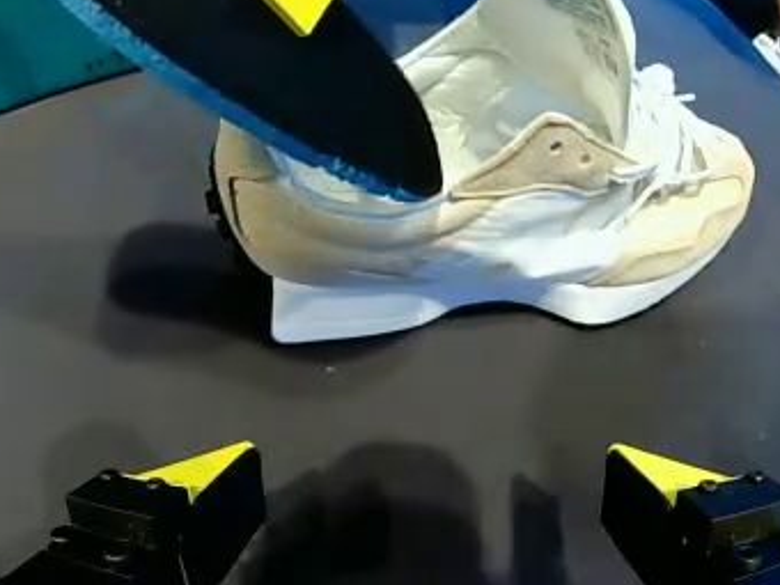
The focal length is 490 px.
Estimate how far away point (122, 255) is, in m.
0.244
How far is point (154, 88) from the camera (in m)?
0.328
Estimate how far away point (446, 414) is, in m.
0.212
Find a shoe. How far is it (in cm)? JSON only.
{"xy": [508, 200], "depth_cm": 17.0}
